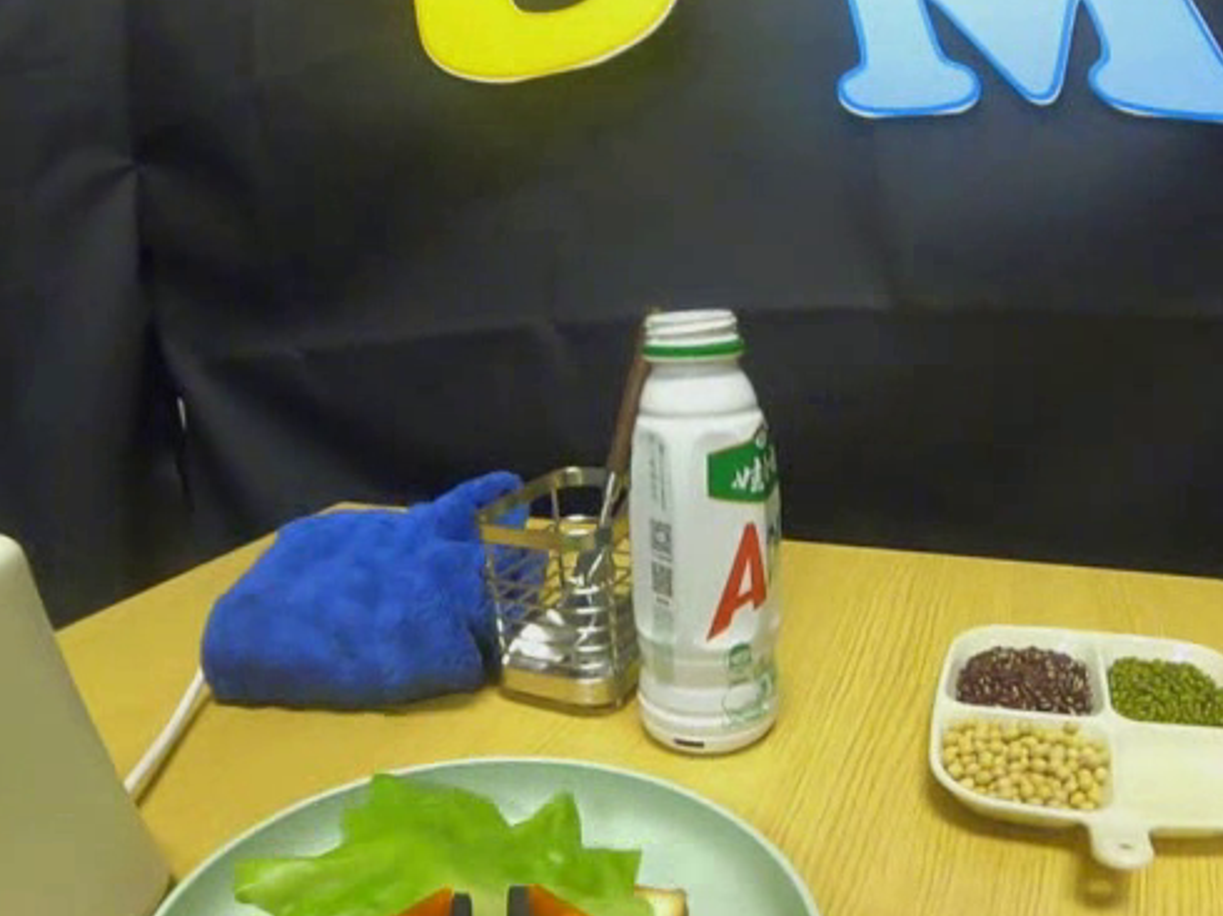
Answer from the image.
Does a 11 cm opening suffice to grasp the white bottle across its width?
yes
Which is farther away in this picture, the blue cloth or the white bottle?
the blue cloth
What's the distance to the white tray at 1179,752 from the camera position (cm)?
roughly 24.0 cm
